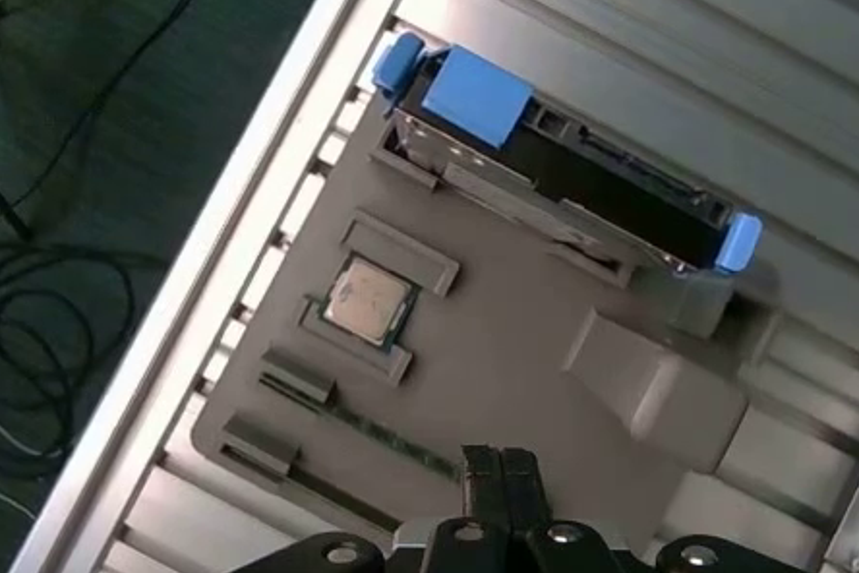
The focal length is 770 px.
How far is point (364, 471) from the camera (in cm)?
36.2
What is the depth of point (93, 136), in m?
1.20
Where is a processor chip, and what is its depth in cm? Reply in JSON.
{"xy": [370, 299], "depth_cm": 35.8}
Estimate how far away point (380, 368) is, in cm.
35.5
